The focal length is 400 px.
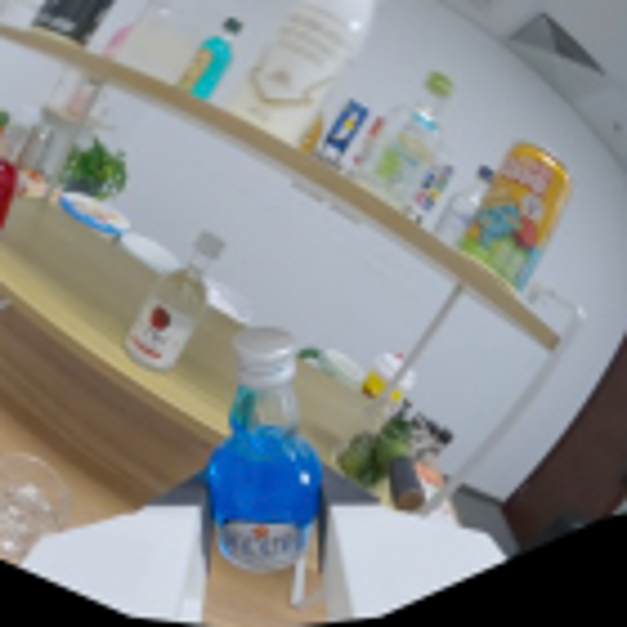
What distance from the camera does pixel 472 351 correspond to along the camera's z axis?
2.23 meters

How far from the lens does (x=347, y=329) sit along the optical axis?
217.4 cm

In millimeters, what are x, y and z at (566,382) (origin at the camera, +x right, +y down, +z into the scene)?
(1846, 532, 2346)

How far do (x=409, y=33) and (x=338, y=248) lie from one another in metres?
1.33

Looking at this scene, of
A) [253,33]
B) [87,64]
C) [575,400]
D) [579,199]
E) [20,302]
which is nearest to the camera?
[87,64]

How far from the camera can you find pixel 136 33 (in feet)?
0.59

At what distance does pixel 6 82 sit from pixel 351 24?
4.233 ft

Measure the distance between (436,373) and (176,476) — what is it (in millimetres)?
2090

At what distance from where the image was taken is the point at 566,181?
0.20 metres

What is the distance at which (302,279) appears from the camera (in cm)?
209.6

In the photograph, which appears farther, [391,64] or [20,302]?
[391,64]

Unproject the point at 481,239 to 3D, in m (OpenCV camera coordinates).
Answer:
(0.105, -0.043, 0.222)

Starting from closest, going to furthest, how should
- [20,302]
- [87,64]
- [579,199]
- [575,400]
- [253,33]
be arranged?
[87,64]
[20,302]
[253,33]
[579,199]
[575,400]

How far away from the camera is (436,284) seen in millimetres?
2115

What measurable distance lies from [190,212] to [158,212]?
0.18m

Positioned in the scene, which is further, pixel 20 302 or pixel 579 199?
pixel 579 199

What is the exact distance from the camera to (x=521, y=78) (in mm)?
1806

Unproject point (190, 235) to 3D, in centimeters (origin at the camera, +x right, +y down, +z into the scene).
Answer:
(-66.3, -42.3, 202.1)

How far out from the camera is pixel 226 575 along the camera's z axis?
299 millimetres

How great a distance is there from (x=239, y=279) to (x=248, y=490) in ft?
6.70

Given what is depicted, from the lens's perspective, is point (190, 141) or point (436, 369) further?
point (436, 369)

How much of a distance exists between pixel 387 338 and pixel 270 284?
2.361 feet

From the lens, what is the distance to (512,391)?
2324 millimetres
